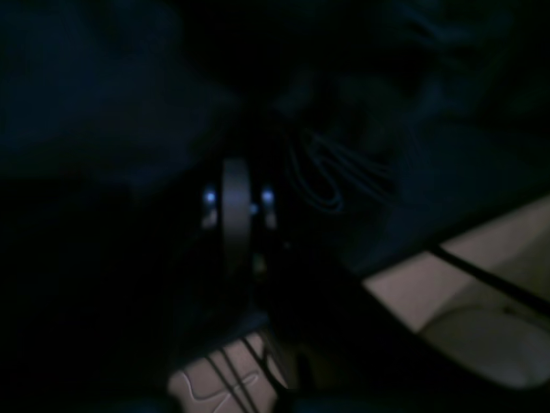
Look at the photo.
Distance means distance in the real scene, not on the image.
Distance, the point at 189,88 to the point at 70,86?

approx. 3.4 cm

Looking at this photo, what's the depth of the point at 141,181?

approx. 10.9 cm

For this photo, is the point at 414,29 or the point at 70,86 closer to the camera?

the point at 70,86

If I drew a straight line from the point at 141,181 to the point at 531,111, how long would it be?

approx. 17.7 cm

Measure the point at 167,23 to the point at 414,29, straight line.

approx. 9.0 cm

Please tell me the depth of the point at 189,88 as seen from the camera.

approx. 10.6 cm

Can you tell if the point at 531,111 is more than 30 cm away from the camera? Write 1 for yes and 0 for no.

0

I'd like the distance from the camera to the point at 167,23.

approx. 9.8 cm

